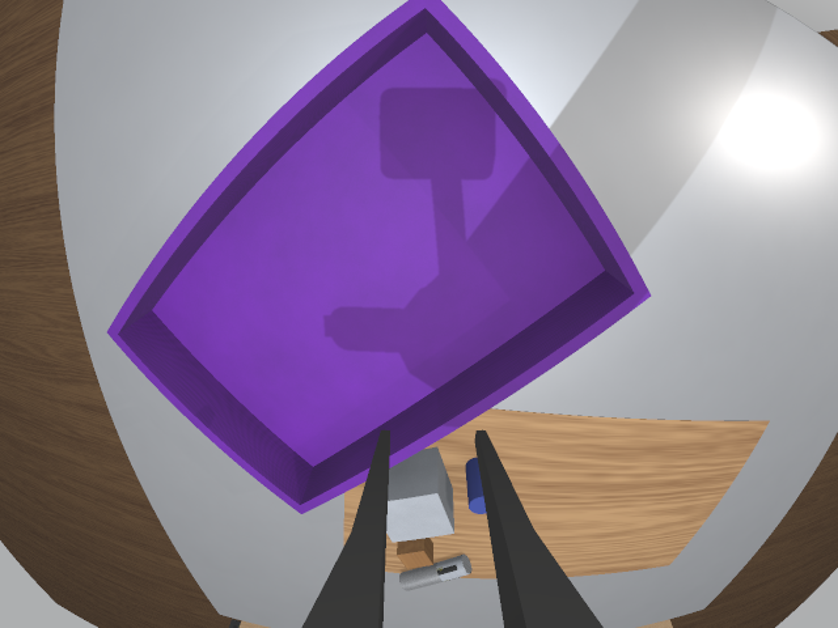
TCP-closest the tray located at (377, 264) or the cylinder = the tray
the block located at (415, 552) lateral position vs fingertips = left: 0.006 meters
the cube located at (419, 497) left/right from fingers = left: 0.003 meters
the battery left/right of gripper = right
TCP correction for the point at (783, 237) = right: 0.267 meters, then up: 0.066 meters
required lateral move for the point at (443, 360) = right
the point at (820, 394) from fingertips, gripper axes = right: 0.409 meters, then down: 0.084 meters, then forward: 0.089 meters
